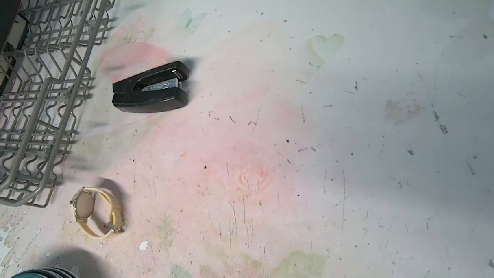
Would the black stapler have to move rightward in the picture to reach its centre?
Answer:
yes
In a left-right mirrored copy of this photo, which side shows the black stapler, right or left?
Answer:
right
